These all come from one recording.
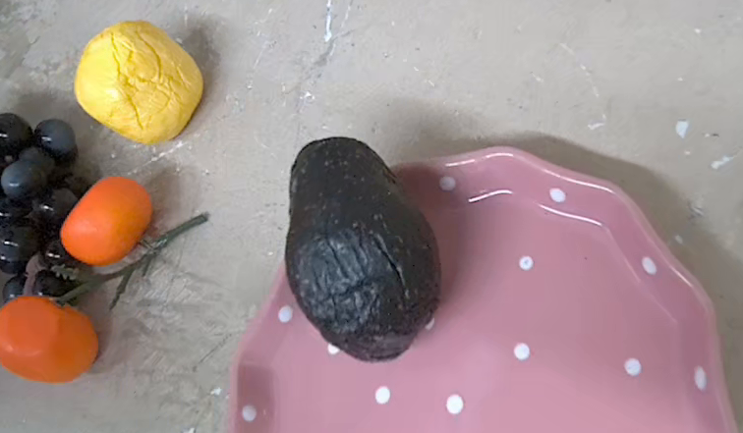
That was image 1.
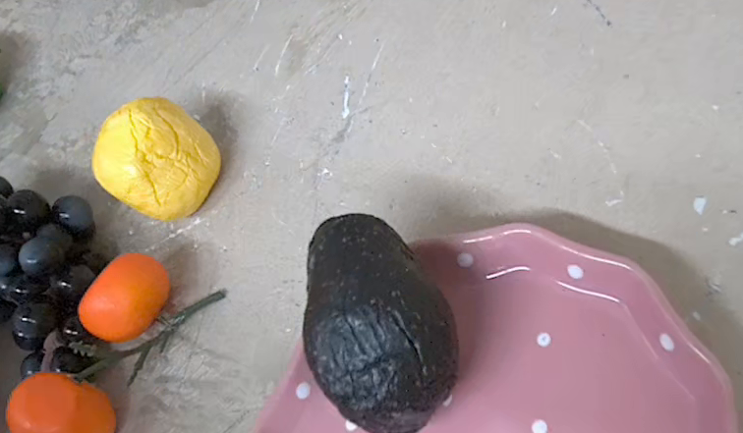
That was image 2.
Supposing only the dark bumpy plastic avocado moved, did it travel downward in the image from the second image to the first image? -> No.
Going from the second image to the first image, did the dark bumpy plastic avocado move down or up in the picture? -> Up.
